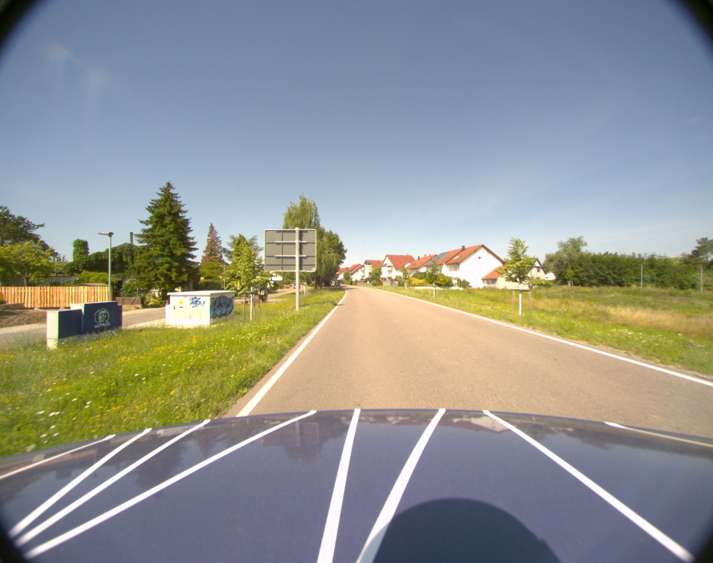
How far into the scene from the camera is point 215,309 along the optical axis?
14.8 m

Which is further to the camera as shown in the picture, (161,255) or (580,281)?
(580,281)

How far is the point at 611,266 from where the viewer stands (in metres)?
57.5

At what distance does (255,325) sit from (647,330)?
26.9m

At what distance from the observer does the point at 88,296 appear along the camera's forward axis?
2255cm

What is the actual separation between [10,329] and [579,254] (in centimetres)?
9879

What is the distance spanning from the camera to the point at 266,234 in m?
14.5

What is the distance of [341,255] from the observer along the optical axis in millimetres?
53636

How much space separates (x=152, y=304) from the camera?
24.5 meters

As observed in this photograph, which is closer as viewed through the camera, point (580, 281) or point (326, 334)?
point (326, 334)

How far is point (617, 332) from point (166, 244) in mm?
40843

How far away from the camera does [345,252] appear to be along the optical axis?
182 feet

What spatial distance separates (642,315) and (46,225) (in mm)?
80218

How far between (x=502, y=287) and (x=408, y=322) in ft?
175

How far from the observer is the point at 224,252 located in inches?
1900

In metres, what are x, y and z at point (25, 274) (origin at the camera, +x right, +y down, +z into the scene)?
(-30.41, -0.87, 22.92)

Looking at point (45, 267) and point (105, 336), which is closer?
point (105, 336)

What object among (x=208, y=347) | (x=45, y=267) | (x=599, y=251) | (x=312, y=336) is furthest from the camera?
(x=599, y=251)

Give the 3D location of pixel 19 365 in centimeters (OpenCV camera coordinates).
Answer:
(-937, 224, 694)

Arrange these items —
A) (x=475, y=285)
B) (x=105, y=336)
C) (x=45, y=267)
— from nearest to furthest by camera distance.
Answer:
(x=105, y=336), (x=45, y=267), (x=475, y=285)

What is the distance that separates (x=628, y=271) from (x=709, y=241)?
1926 inches

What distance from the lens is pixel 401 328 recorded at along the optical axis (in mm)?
8795

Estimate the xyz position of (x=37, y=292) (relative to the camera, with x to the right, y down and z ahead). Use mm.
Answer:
(-27919, 689, 21815)
